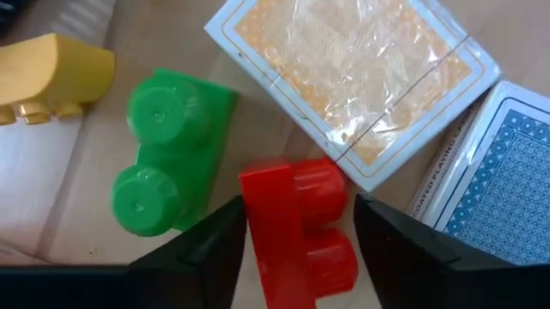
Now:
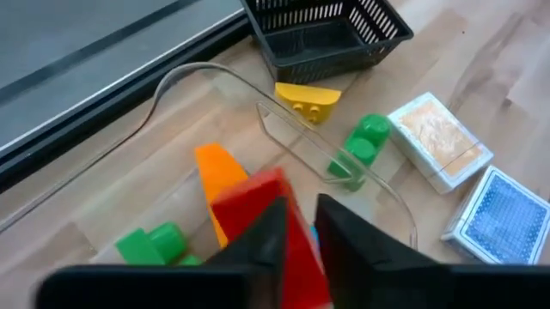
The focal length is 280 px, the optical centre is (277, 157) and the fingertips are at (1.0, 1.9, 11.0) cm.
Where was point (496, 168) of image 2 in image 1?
[515, 88]
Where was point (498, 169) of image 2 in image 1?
[521, 88]
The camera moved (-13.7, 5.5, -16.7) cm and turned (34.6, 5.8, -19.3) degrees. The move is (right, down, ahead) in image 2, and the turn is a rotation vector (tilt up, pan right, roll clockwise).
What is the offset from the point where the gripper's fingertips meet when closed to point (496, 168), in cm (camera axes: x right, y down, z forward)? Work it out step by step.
In image 1: (515, 88)
Lens distortion: small
Without the rotation = (515, 88) rotated by (-34.6, -5.8, 19.3) degrees = (475, 344)
Shift in y = 344 - 168 = 176 px
Pixels from centre = 344 - 157 = 187 px
Depth = (focal length × move down - pixels from centre × move ahead) / shift = (280 × 5.5 - 187 × (-16.7)) / 176 = (1540 - (-3122.9)) / 176 = 4662.9 / 176 = 26.5 cm
Right of the camera ≈ 21.0 cm
Down from the camera ≈ 1.1 cm
From the fingertips = (right, down, depth) - fingertips = (21.0, 1.1, 26.5) - (1.0, 1.9, 11.0) = (20.0, -0.8, 15.5) cm
Between the fingers? no
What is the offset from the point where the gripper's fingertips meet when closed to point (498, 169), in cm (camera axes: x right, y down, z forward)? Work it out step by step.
In image 1: (521, 88)
Lens distortion: small
Without the rotation = (521, 88) rotated by (-34.6, -5.8, 19.3) degrees = (481, 346)
Shift in y = 346 - 169 = 177 px
Pixels from centre = 346 - 157 = 189 px
Depth = (focal length × move down - pixels from centre × move ahead) / shift = (280 × 5.5 - 189 × (-16.7)) / 177 = (1540 - (-3156.3)) / 177 = 4696.3 / 177 = 26.5 cm
Right of the camera ≈ 21.3 cm
Down from the camera ≈ 1.2 cm
From the fingertips = (right, down, depth) - fingertips = (21.3, 1.2, 26.5) - (1.0, 1.9, 11.0) = (20.3, -0.7, 15.5) cm
Between the fingers? no
